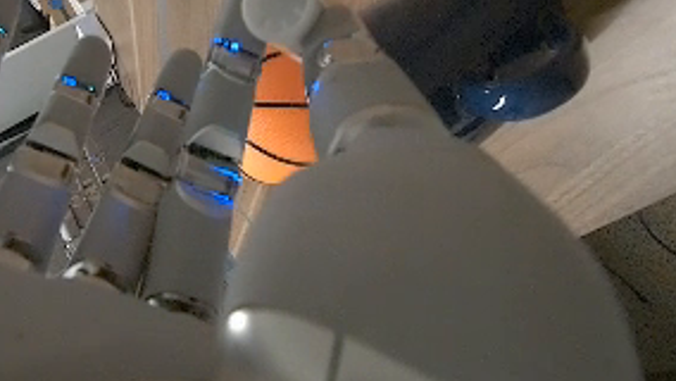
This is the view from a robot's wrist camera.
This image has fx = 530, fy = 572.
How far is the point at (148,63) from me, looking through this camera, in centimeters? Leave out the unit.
83.5

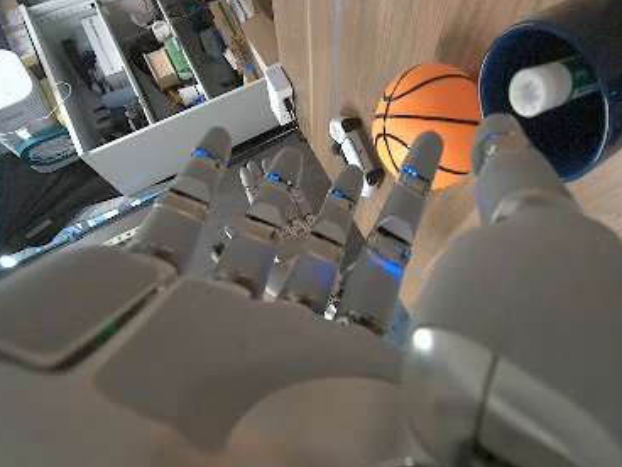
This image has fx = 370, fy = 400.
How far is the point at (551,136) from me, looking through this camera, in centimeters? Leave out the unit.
21.9

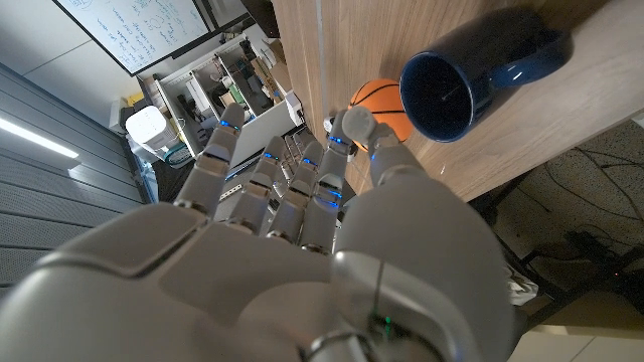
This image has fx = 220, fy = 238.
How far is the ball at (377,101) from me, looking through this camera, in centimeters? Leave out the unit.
34.2

